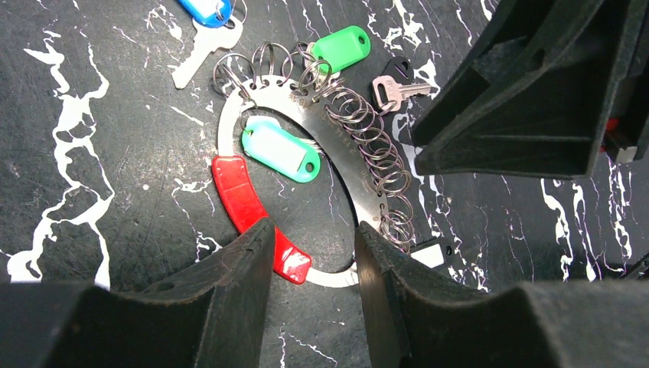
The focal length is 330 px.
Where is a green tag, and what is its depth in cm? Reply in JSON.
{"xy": [271, 146], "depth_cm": 18.3}
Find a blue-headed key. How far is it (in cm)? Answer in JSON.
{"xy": [208, 15], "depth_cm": 17.4}
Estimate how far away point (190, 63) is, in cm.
17.1
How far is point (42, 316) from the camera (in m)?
0.031
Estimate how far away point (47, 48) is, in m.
0.145
